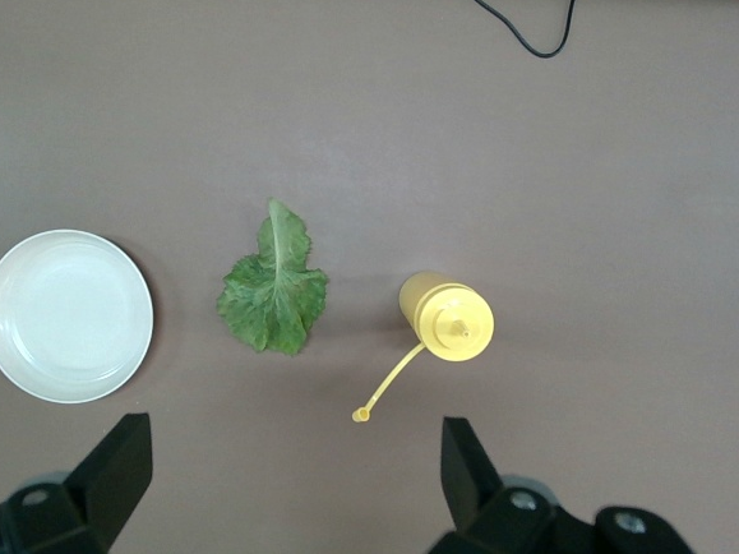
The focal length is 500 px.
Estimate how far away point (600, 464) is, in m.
0.57
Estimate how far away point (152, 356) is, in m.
0.58
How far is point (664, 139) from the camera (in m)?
0.55
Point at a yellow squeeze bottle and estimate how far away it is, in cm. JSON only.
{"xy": [451, 318], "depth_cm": 39.7}
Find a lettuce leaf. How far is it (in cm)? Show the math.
Pixel: (272, 299)
Edge pixels: (245, 342), (307, 237)
Size in pixels = sqrt((307 - 245)**2 + (342 - 237)**2) = 122 px
Real size ~ 14.0 cm
Distance from the camera = focal length * real size / size in pixels = 500 * 14.0 / 122 = 57.4 cm
